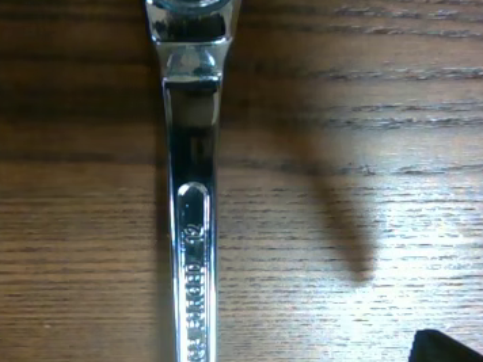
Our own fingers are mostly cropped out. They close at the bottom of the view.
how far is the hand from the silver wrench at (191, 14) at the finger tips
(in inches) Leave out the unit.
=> 2.7
